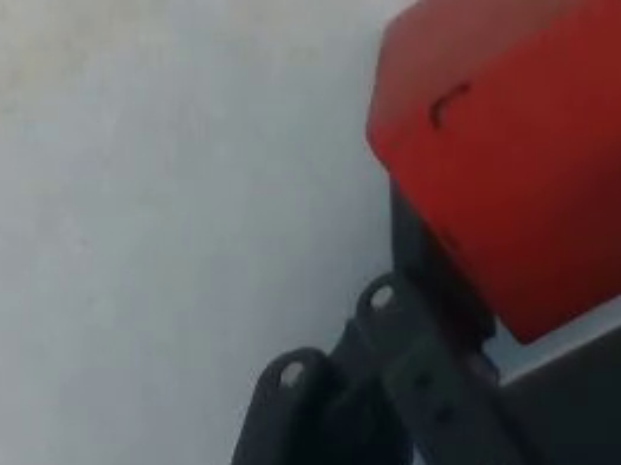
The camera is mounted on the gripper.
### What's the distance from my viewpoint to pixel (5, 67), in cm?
28.4cm.

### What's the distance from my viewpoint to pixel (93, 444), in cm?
32.7cm.

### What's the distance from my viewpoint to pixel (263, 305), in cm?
30.4cm.

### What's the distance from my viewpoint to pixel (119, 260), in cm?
30.2cm.

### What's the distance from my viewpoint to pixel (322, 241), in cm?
29.5cm.

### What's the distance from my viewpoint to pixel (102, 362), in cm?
31.6cm.

